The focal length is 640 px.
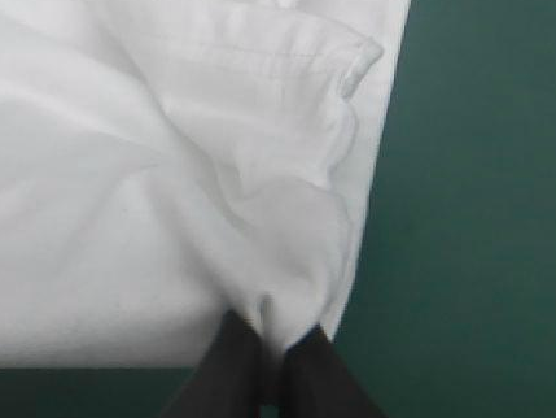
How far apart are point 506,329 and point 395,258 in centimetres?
5.5

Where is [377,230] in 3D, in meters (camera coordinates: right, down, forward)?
(0.043, 0.009, 0.274)

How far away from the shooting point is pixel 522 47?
0.262m

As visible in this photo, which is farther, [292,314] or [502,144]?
[502,144]

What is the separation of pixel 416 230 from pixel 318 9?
0.329 feet

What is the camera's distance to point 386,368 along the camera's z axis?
281mm

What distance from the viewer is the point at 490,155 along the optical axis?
268mm

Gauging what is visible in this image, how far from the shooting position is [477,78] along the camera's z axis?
0.867 feet

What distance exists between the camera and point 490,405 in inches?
11.02

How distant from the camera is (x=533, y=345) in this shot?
0.907 feet

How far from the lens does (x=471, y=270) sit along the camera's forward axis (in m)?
0.274

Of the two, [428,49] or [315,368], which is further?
[428,49]

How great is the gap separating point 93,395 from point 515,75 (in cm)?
22.3

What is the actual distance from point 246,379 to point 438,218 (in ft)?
0.636

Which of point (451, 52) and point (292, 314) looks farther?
point (451, 52)

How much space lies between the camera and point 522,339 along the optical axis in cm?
27.6

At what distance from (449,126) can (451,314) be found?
80 mm

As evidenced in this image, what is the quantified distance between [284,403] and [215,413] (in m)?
0.019

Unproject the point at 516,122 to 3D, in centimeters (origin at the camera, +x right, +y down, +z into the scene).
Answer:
(9.8, -3.6, 26.6)

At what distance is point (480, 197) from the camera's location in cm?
27.1

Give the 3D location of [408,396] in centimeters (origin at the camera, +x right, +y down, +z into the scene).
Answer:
(5.6, 8.1, 28.2)
